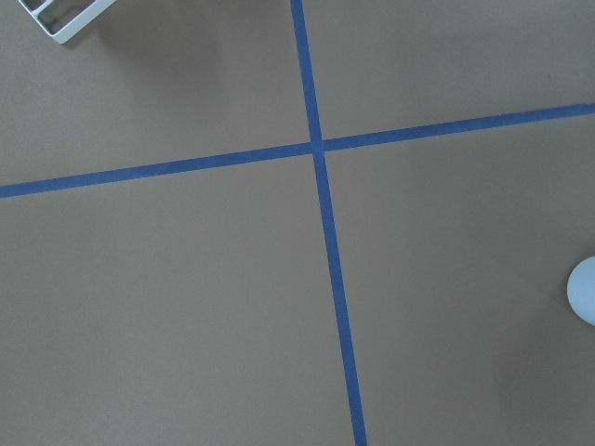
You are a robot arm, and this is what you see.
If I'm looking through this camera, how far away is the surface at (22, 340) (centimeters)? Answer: Close to 36 cm.
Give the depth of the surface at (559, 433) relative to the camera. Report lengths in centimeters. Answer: Roughly 36 cm.
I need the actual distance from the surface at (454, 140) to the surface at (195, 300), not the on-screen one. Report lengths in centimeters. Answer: It comes to 26 cm.
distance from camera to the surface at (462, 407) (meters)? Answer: 0.36 m, roughly.
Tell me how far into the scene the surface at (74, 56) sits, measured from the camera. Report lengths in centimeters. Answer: I'd say 37 cm.
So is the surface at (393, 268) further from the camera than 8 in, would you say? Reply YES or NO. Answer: YES.
